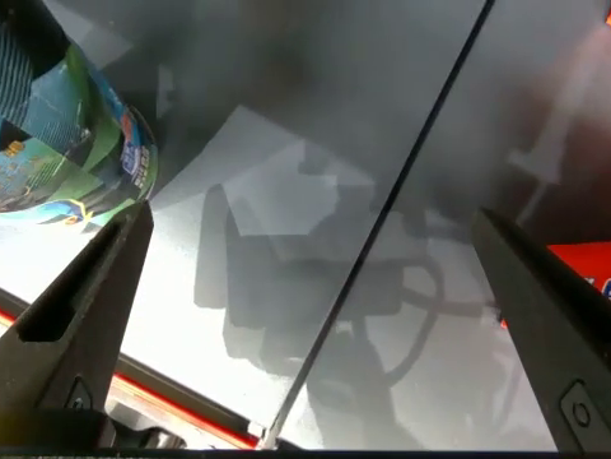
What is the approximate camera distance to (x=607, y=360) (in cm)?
7.5

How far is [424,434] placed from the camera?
0.661 ft

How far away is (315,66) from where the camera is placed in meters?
0.220

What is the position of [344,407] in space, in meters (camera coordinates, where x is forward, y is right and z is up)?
(0.197, 0.018, -0.084)

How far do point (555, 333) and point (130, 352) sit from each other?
0.166m

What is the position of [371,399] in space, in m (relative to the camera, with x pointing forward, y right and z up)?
(0.200, 0.031, -0.081)

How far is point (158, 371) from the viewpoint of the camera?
7.25 inches

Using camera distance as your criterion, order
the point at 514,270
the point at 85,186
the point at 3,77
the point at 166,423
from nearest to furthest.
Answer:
the point at 3,77 < the point at 514,270 < the point at 85,186 < the point at 166,423

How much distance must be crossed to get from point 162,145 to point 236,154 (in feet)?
0.119

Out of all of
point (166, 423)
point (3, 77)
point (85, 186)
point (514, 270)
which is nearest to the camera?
point (3, 77)

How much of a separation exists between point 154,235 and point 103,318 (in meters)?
0.109

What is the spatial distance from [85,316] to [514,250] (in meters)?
0.098

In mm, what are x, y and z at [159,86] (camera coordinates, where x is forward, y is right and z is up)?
(204, -73, 71)

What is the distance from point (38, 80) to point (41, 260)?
122 mm

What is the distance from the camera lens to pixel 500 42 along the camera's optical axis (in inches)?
8.85

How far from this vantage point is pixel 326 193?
0.694ft

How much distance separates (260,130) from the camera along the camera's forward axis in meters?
0.210

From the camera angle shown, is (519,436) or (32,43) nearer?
(32,43)

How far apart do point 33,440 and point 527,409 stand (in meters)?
0.224

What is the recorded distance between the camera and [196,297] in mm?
192

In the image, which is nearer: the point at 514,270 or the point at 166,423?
the point at 514,270

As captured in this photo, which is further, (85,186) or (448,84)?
(448,84)

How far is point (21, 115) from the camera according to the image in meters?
0.090
